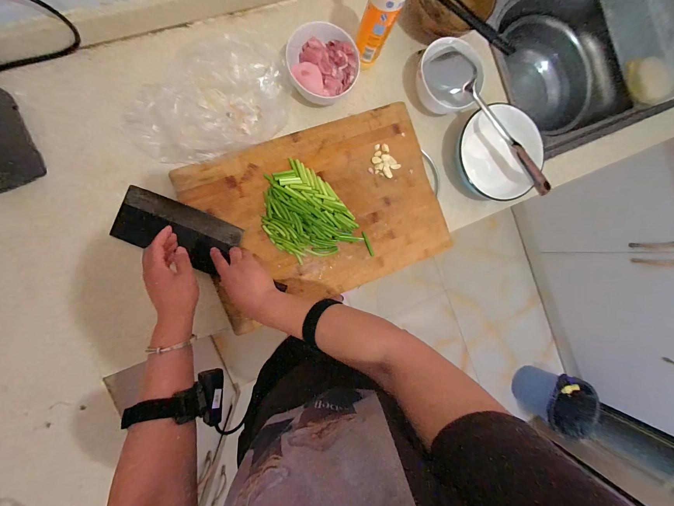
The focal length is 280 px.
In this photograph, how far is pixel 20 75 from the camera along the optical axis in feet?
1.503

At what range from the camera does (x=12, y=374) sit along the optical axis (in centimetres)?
46.9

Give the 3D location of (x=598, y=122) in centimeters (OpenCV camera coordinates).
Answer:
(71.2, -35.5, 77.5)

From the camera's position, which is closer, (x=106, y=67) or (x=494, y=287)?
(x=106, y=67)

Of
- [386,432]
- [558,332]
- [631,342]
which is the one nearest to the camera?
[386,432]

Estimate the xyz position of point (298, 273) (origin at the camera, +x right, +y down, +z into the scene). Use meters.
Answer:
(-0.072, 0.039, 0.537)

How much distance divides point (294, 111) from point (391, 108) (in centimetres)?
19.5

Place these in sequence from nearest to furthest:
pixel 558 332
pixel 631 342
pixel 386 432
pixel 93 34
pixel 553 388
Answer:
pixel 386 432
pixel 93 34
pixel 631 342
pixel 553 388
pixel 558 332

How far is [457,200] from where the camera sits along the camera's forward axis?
627 mm

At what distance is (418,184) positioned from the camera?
0.584m

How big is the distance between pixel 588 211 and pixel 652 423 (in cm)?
91.5

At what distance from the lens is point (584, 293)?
4.394 ft

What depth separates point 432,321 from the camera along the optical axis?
1.389 metres

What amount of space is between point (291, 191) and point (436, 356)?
363 millimetres

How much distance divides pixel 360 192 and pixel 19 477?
29.81 inches

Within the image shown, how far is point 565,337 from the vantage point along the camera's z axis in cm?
148.4

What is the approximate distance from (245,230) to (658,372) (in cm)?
161.8

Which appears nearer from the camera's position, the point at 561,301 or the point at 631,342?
the point at 631,342

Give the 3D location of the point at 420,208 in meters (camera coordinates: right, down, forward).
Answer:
(0.172, -0.092, 0.588)

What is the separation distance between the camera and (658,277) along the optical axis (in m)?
1.015

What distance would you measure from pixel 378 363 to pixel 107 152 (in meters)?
0.560

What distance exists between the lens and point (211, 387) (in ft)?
1.307

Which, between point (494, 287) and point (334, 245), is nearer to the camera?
point (334, 245)
